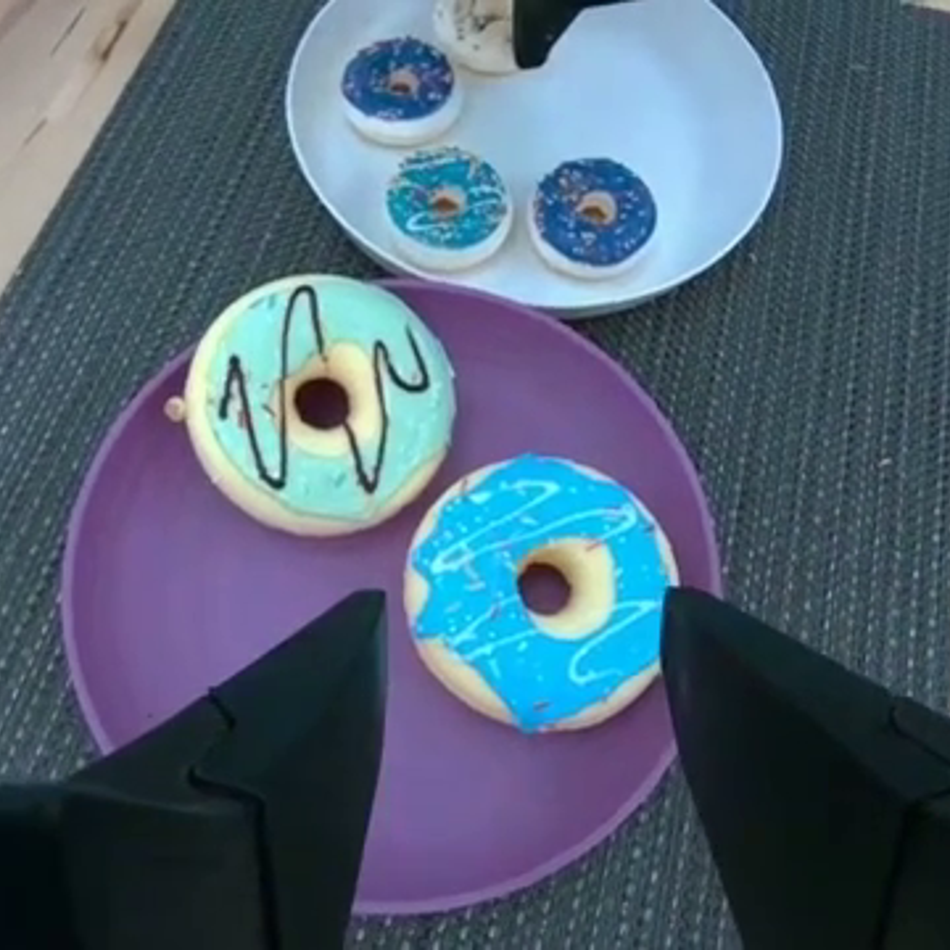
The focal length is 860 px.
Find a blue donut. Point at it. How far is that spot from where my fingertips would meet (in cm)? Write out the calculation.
Where the fingertips would meet: pixel (534, 633), depth ≈ 11.0 cm
Blue donut: pixel (592, 183), depth ≈ 32.5 cm
Ahead = object depth - fingertip depth = 32.5 - 11.0 = 21.5 cm
Right of the fingertips ≈ 4.2 cm
Down from the fingertips ≈ -13.4 cm
Total distance = √(ahead² + right² + down²) = √(21.5² + 4.2² + (-13.4)²) = 25.7 cm
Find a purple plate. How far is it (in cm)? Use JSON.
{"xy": [193, 584], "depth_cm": 26.7}
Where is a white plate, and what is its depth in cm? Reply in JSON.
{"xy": [650, 96], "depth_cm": 37.0}
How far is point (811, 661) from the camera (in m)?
0.082
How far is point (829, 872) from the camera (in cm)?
6.7
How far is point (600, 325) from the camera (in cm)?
32.4
